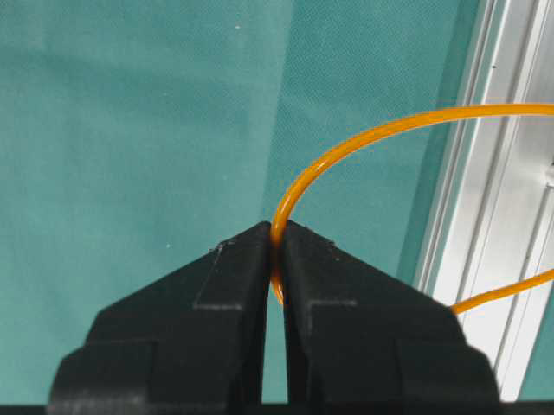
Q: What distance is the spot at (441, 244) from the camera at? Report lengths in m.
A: Approx. 0.282 m.
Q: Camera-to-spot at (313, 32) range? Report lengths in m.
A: Approx. 0.272 m.
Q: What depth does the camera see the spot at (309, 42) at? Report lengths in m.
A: Approx. 0.273 m.
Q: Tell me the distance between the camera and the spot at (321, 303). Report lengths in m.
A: Approx. 0.085 m.
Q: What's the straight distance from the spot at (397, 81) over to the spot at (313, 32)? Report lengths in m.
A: Approx. 0.049 m.
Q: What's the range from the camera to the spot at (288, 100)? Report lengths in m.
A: Approx. 0.280 m.
